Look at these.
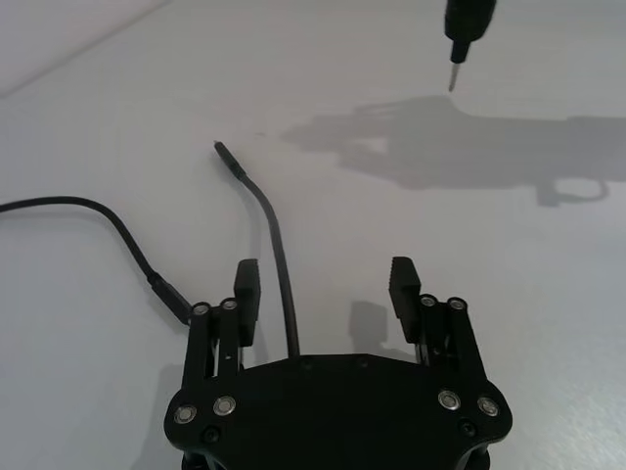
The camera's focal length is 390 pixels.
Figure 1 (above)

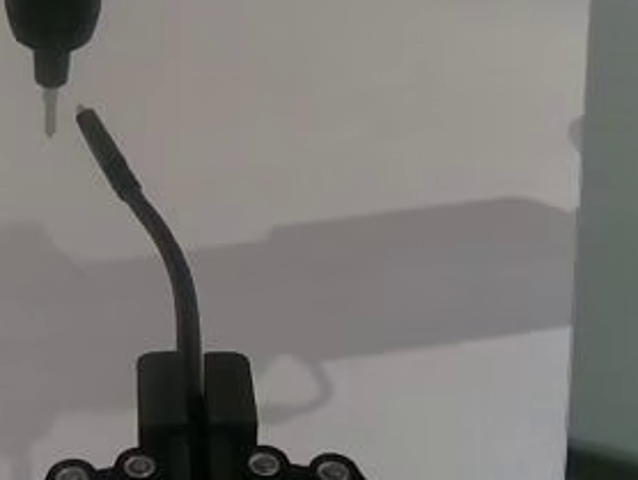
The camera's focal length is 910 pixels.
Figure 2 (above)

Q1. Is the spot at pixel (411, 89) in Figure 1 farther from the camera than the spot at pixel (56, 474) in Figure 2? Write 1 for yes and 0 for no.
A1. 1

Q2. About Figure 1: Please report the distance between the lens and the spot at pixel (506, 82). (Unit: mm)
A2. 302 millimetres

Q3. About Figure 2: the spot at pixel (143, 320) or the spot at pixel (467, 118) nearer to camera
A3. the spot at pixel (143, 320)

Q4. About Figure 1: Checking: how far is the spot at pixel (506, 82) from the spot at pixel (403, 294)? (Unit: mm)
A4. 243 millimetres

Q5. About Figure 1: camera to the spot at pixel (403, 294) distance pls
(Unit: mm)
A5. 147 millimetres

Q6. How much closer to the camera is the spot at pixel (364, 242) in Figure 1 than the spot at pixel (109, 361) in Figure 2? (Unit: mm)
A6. 84 millimetres

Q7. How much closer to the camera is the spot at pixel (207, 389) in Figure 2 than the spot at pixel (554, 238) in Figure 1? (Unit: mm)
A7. 43 millimetres

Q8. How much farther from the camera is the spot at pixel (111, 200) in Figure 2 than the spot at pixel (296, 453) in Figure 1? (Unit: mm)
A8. 264 millimetres

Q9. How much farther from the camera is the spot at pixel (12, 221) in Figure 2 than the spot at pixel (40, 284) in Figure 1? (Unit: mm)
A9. 128 millimetres

